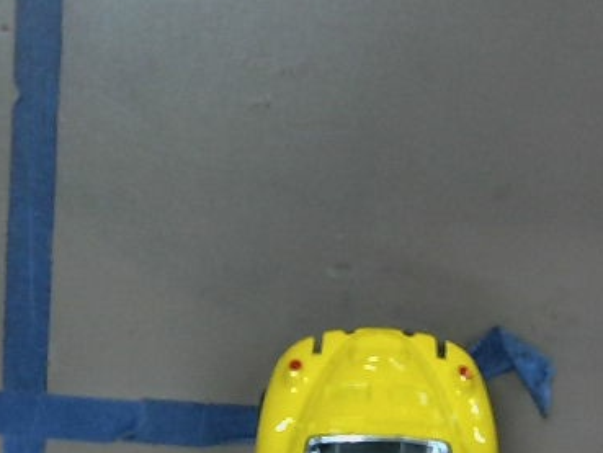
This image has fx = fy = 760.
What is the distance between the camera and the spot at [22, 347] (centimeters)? 17.0 cm.
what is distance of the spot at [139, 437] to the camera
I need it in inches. It's 6.6 in away.
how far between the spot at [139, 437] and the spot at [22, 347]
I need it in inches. Best guess: 1.3 in.
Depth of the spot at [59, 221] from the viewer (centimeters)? 16.8 cm.
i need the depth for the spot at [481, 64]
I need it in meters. 0.159 m.
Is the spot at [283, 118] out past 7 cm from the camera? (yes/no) Yes
